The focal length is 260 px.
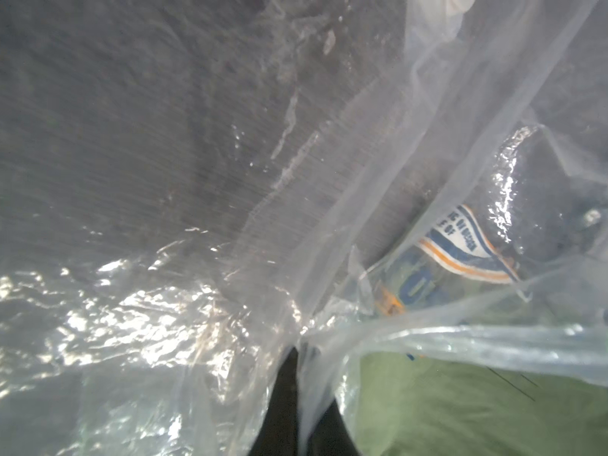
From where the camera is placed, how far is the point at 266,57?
117 mm

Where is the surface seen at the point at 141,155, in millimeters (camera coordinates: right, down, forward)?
(-67, -28, 101)

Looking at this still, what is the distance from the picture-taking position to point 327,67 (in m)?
0.134

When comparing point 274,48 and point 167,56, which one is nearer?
point 167,56

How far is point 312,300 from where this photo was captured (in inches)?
6.53

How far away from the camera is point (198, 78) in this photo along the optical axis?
10.5cm

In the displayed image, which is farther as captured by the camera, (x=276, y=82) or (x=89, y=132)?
(x=276, y=82)

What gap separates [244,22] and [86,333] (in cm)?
14.4

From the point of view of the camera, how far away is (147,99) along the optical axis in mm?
98

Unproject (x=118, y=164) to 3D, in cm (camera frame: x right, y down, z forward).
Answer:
(-7.5, -2.4, 9.8)

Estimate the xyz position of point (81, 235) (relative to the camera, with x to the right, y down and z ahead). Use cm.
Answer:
(-8.9, 0.3, 9.7)

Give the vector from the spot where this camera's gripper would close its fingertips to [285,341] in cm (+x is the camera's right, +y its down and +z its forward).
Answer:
(-0.7, 1.9, 6.7)

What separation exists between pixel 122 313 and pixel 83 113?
0.079m

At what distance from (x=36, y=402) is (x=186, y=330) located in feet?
0.200

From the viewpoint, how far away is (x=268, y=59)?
0.118 metres

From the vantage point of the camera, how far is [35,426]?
103mm

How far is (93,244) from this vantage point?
0.100m

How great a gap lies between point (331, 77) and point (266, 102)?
40mm

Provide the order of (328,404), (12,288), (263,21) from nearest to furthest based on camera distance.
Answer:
(328,404), (12,288), (263,21)

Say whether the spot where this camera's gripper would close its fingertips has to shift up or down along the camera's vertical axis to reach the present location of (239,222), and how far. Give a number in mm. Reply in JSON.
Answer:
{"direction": "up", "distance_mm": 51}

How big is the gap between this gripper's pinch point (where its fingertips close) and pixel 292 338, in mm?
71

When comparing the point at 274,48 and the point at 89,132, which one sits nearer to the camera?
the point at 89,132

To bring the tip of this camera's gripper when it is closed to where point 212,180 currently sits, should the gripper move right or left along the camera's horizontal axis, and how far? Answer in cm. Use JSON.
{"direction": "left", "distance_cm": 3.8}

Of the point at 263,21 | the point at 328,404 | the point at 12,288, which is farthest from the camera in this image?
the point at 263,21

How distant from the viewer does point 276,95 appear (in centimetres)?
12.4

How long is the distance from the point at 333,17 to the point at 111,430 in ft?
0.728

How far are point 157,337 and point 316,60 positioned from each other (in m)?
0.153
